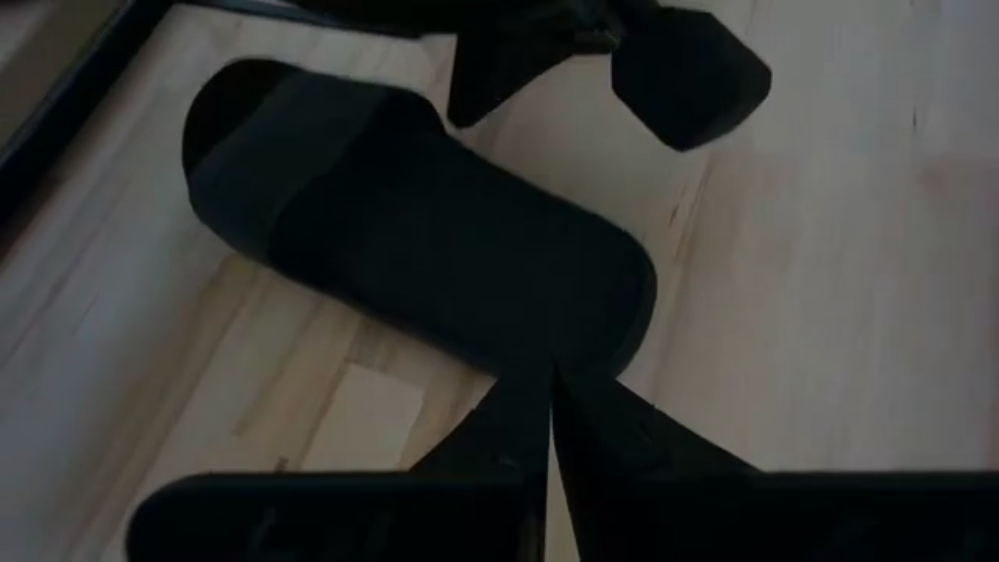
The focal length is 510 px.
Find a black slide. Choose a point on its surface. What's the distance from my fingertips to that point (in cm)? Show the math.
Where the fingertips would meet: pixel (549, 373), depth ≈ 11.0 cm
Black slide: pixel (341, 189), depth ≈ 24.2 cm
Ahead = object depth − fingertip depth = 24.2 − 11.0 = 13.2 cm
Right of the fingertips ≈ -8.8 cm
Down from the fingertips ≈ -6.5 cm
Straight-line distance = √(ahead² + right² + down²) = √(13.2² + (-8.8)² + (-6.5)²) = 17.1 cm
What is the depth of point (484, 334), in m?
0.22
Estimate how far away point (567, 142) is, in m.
0.27
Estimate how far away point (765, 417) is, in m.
0.21
